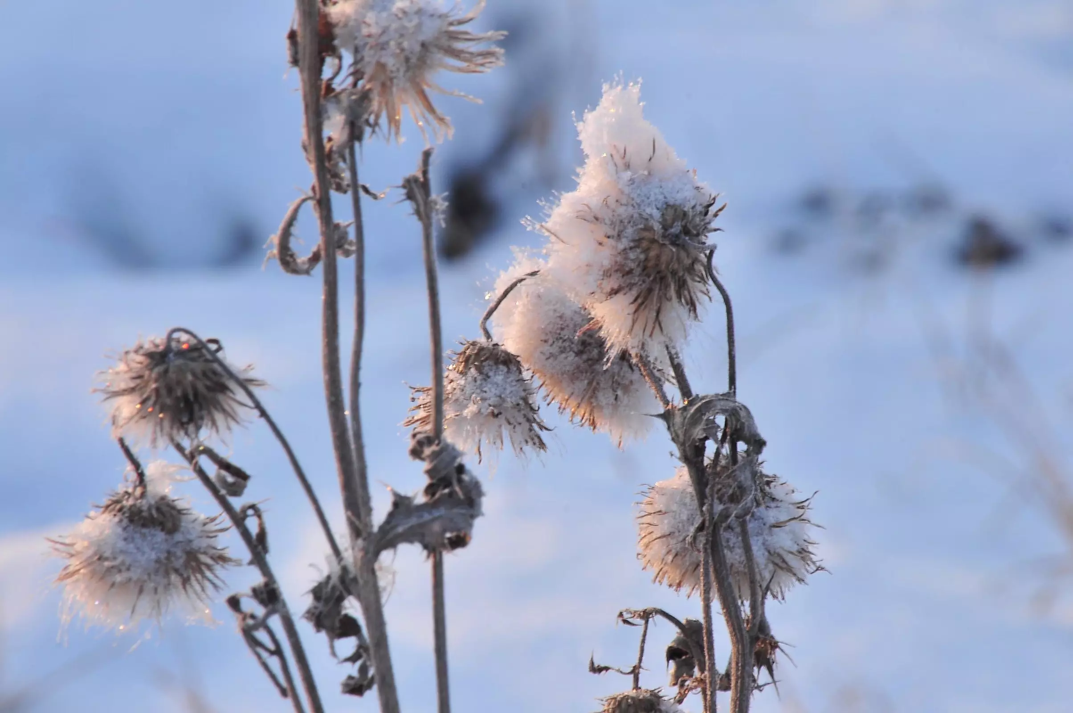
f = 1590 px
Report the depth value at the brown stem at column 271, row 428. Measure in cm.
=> 24.6 cm from the camera.
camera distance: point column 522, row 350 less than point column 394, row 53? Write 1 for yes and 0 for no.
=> 0
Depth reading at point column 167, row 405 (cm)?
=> Roughly 25.2 cm from the viewpoint.
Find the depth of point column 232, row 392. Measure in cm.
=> 25.7 cm.
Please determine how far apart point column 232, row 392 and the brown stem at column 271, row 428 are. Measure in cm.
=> Around 1.5 cm, point to point.
